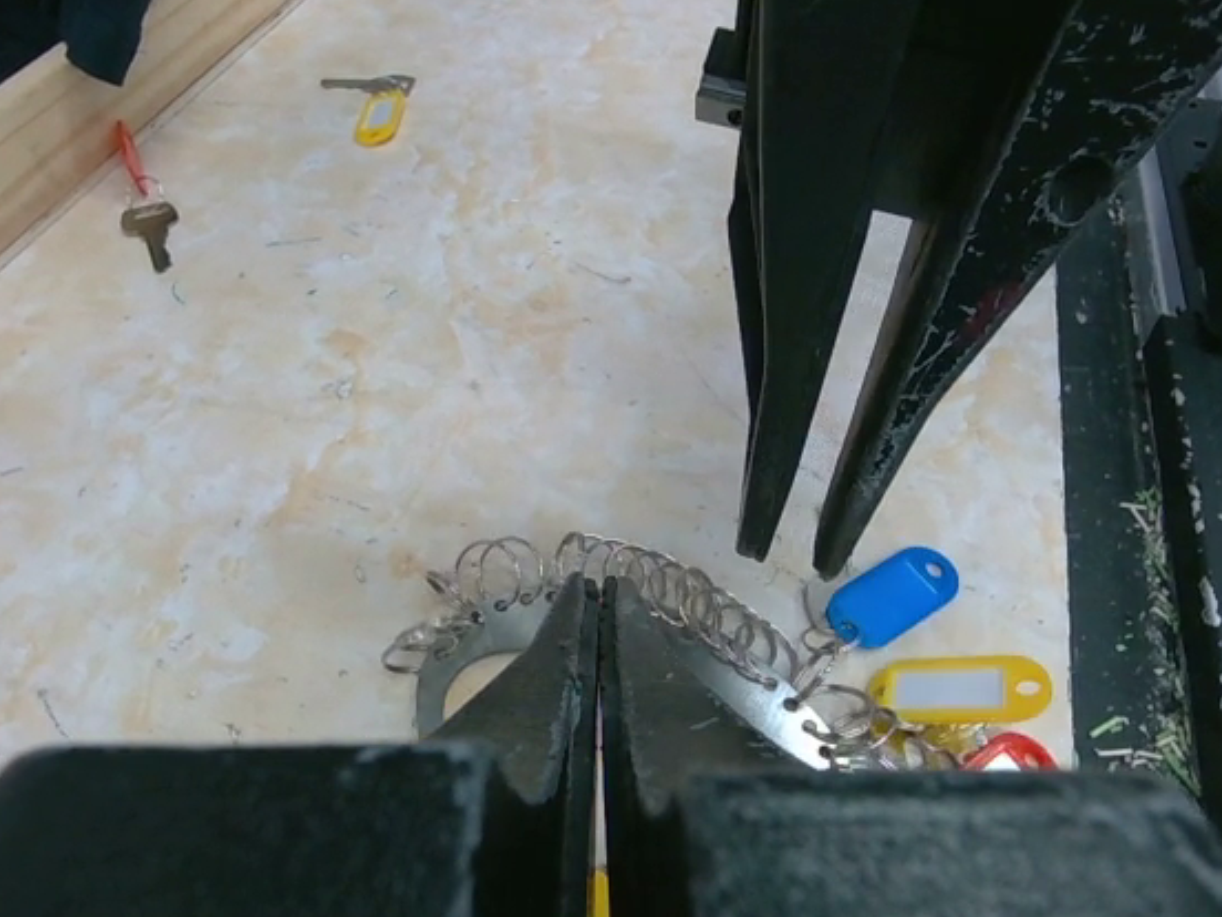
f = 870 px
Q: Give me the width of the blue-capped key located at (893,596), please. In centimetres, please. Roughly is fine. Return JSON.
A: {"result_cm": 2}
